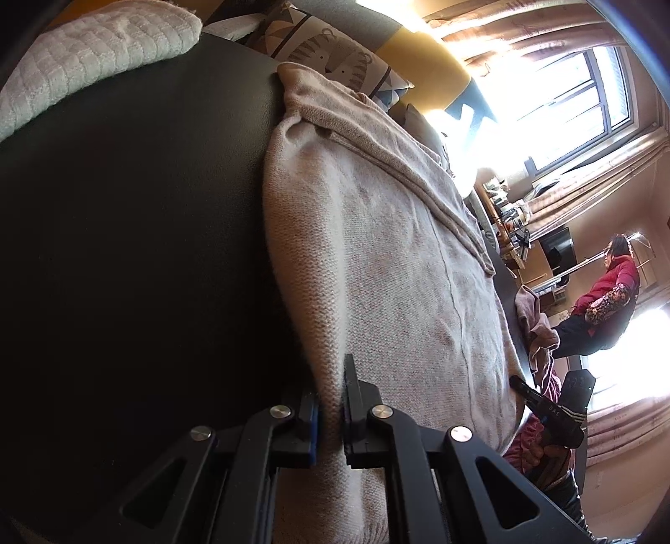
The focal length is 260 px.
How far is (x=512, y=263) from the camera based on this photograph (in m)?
1.444

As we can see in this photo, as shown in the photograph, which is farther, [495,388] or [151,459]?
[495,388]

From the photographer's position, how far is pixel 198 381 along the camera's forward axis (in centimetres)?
9.5

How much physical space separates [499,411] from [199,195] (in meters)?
0.364

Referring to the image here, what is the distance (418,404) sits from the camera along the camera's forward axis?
5.80 inches

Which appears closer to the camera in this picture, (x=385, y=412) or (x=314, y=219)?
(x=385, y=412)

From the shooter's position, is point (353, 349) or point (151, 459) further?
point (353, 349)

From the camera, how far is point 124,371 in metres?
0.076

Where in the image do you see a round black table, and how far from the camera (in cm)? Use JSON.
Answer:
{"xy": [126, 234], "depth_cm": 9.3}

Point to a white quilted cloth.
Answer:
(84, 59)

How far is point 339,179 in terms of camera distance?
7.67 inches

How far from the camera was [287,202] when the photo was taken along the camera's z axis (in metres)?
0.141

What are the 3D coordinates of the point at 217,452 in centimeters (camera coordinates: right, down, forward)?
(-3.4, 4.9, 6.1)

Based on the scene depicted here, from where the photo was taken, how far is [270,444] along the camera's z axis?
2.56 inches

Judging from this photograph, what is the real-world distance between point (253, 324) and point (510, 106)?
177.9cm

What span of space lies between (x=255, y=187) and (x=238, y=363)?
0.113 metres

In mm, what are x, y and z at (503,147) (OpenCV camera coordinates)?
(1118, -919, 1170)

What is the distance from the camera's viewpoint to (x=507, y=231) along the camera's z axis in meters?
1.225

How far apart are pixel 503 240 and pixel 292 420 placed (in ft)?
5.118

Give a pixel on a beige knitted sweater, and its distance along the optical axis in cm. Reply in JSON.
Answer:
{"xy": [390, 268], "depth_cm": 18.8}
